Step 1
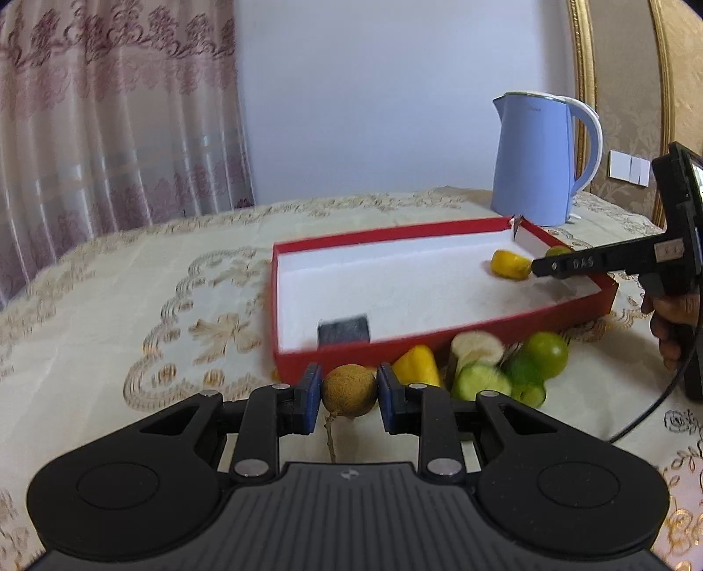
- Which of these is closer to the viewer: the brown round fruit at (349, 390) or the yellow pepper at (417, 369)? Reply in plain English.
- Of the brown round fruit at (349, 390) and the yellow pepper at (417, 369), the lower depth value goes to the brown round fruit.
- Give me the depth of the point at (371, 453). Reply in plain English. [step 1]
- The range from the camera to the point at (371, 453) is 6.5 inches.
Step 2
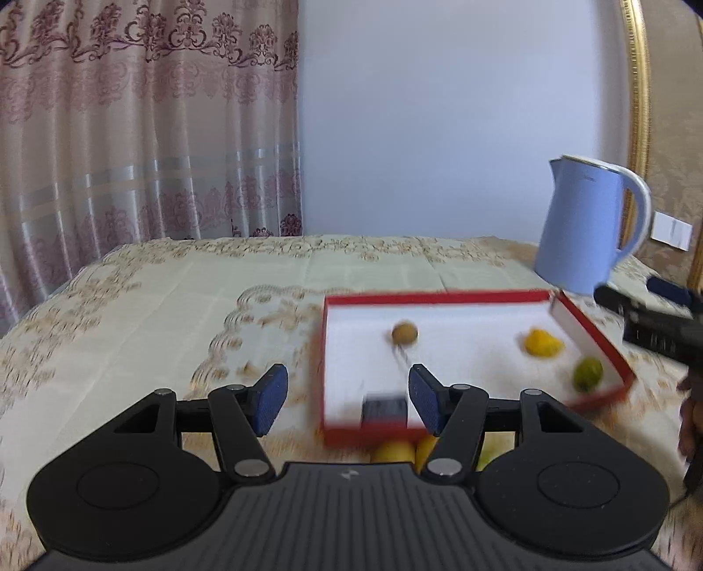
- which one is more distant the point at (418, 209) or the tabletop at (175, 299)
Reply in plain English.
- Ranking the point at (418, 209) and the tabletop at (175, 299) by depth, the farther comes out as the point at (418, 209).
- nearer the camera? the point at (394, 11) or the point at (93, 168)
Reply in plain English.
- Checking the point at (394, 11) against the point at (93, 168), the one with less depth is the point at (93, 168).
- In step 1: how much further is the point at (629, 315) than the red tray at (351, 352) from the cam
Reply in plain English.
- Depth-wise, the point at (629, 315) exceeds the red tray at (351, 352) by 2.0 inches.
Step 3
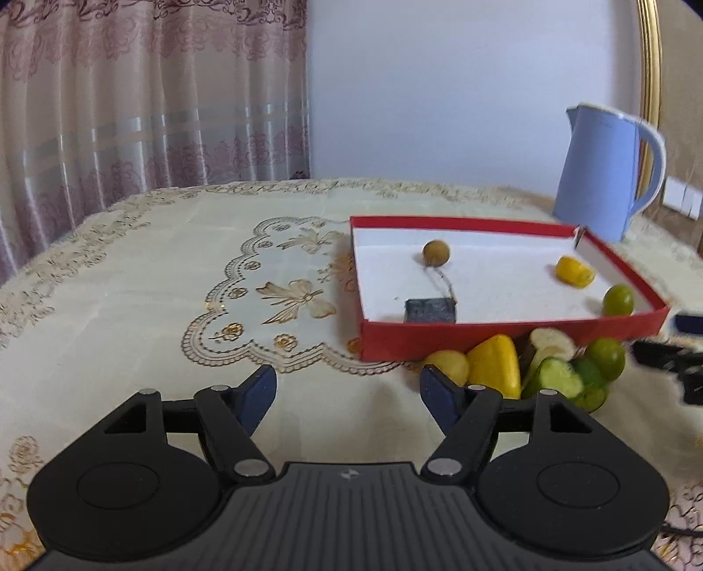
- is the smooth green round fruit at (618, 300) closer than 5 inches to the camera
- No
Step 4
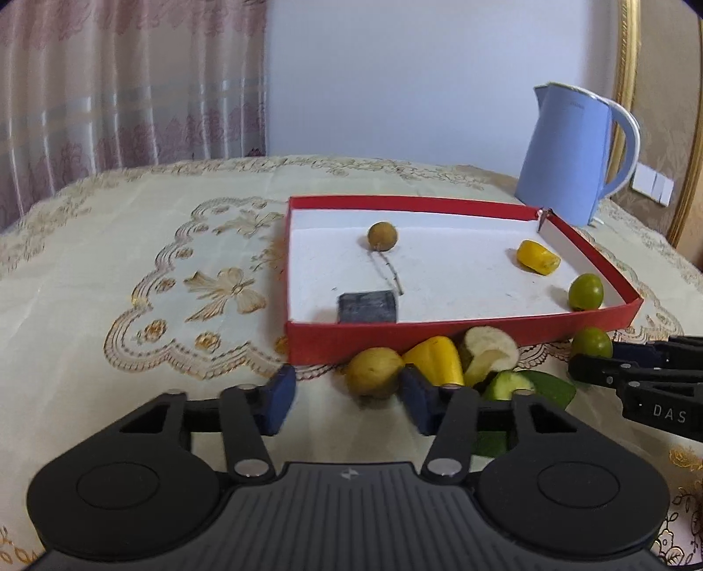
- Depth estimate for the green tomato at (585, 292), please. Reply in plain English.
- The distance from the camera to the green tomato at (585, 292) is 9.1 inches.
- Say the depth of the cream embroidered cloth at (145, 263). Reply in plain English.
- Looking through the camera, the cream embroidered cloth at (145, 263) is about 10.3 inches away.
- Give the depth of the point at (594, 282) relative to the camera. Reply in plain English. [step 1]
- As far as I can tell, the point at (594, 282) is 10.7 inches from the camera.
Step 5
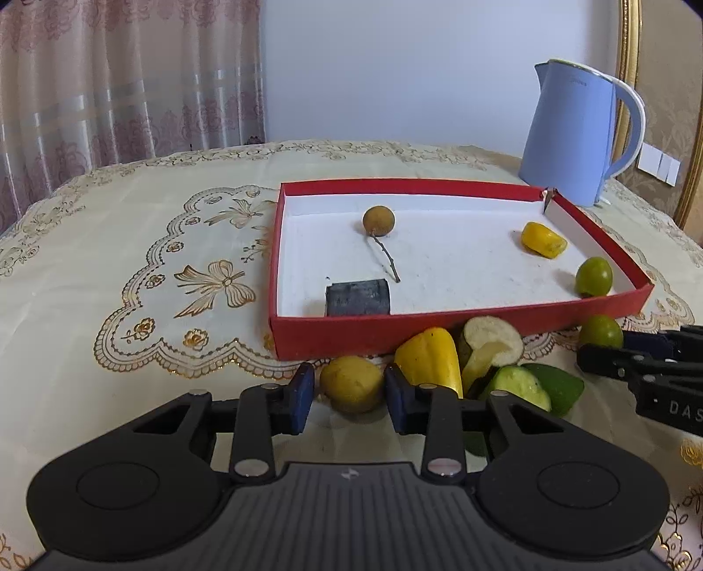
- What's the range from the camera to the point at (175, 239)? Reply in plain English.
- As far as I can tell, the point at (175, 239) is 11.0 inches from the camera.
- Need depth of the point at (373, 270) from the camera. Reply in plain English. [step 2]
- Looking through the camera, the point at (373, 270) is about 20.6 inches away.
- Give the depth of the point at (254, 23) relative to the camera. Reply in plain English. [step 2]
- The camera sees the point at (254, 23) at a depth of 34.4 inches.
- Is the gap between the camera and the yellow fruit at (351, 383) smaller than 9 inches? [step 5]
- Yes
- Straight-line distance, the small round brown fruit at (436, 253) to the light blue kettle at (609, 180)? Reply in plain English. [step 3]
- The real-world distance between the small round brown fruit at (436, 253) and the light blue kettle at (609, 180) is approximately 15.2 inches.
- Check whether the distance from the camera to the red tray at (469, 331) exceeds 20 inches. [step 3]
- No
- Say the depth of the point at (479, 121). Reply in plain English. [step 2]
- The estimated depth of the point at (479, 121) from the camera is 38.8 inches.
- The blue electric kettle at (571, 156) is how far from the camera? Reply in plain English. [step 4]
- From the lens, the blue electric kettle at (571, 156) is about 15.8 inches away.
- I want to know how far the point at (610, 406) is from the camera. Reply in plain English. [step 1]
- The z-distance from the camera to the point at (610, 406) is 6.5 inches.
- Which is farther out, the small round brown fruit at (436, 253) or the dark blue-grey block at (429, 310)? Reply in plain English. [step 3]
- Looking at the small round brown fruit at (436, 253) and the dark blue-grey block at (429, 310), the one further back is the small round brown fruit.
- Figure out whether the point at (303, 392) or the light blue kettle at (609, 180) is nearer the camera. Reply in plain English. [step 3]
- Of the light blue kettle at (609, 180) and the point at (303, 392), the one in front from the camera's view is the point at (303, 392).
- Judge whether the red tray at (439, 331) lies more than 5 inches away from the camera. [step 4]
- Yes
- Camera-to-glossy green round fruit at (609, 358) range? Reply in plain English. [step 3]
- The glossy green round fruit at (609, 358) sits 6.8 inches from the camera.
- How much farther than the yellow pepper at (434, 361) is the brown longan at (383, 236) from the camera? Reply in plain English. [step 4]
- The difference in camera distance, the brown longan at (383, 236) minus the yellow pepper at (434, 361), is 4.8 inches.
